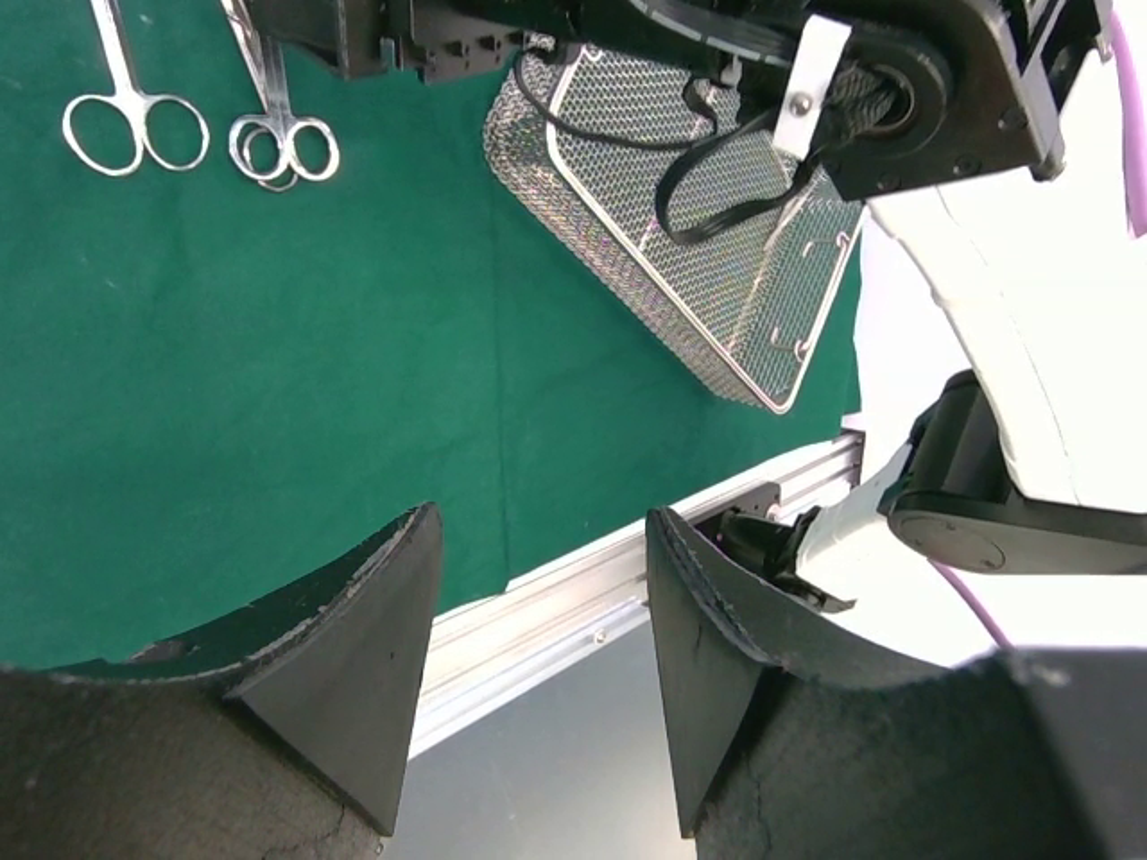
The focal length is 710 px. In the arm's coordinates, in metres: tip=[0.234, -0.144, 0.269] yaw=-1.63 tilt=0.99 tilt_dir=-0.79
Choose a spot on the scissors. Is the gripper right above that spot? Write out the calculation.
Scissors: at (129, 99)
Where the gripper would land: (173, 389)
Offset right in the picture ≈ -0.006 m
Offset up in the picture ≈ 0.124 m
Picture right, in the arm's axes = (cos(yaw), sin(yaw)) = (cos(-1.63), sin(-1.63)) = (-0.059, -0.998)
Picture up, in the arm's axes = (-sin(yaw), cos(yaw)) = (0.998, -0.059)
Move = offset right × picture right + offset up × picture up = -0.006 × (-0.059, -0.998) + 0.124 × (0.998, -0.059) = (0.124, -0.001) m
Target = tip + move = (0.234, -0.144) + (0.124, -0.001) = (0.358, -0.145) m
Length of the move = √(0.124² + (-0.001)²) = 0.124 m
Lined up (within 0.02 m)? 0.124 ≥ 0.02, so no
